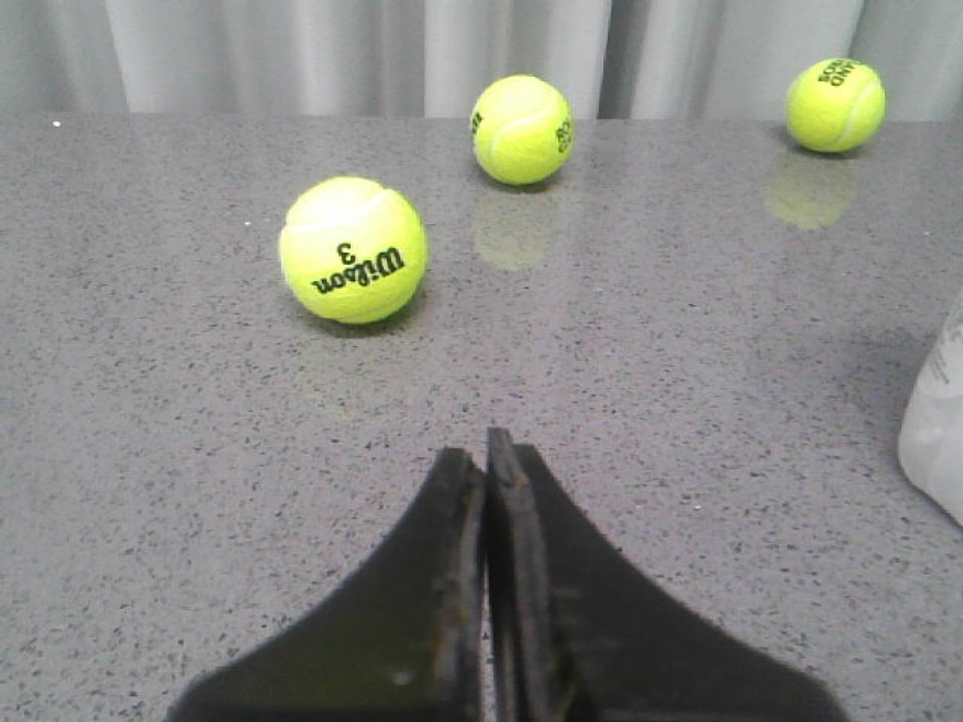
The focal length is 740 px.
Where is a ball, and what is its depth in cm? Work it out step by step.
Pixel: (352, 244)
Edge pixels: (285, 228), (422, 273)
Span in pixels = √((422 - 285)² + (273 - 228)²) = 144 px
True span ≈ 6.3 cm
Distance from the camera = focal length · true span / span in pixels = 740 · 6.3 / 144 = 32.4 cm
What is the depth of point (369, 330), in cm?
35.1
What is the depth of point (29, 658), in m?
0.215
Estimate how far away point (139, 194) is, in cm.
45.4
